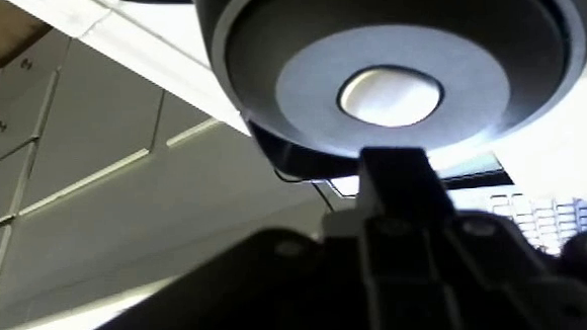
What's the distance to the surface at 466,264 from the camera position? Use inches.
Roughly 4.7 in.
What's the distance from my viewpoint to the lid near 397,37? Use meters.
The depth is 0.183 m.
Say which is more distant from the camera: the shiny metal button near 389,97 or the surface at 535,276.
The shiny metal button near 389,97 sits farther back.
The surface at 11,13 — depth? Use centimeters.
The depth is 202.9 cm.
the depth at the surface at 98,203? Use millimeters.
It's roughly 1339 mm from the lens.
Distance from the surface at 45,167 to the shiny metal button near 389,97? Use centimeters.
About 149.4 cm apart.
